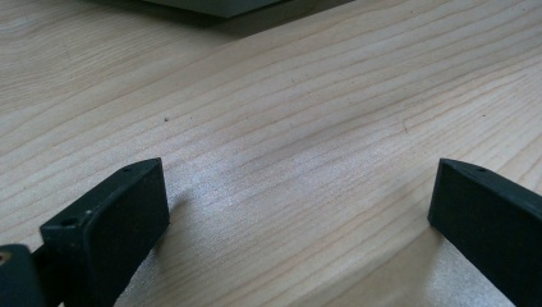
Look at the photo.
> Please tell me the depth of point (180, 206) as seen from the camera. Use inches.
4.1 in
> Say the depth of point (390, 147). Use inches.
4.8 in
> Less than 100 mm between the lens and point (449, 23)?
no
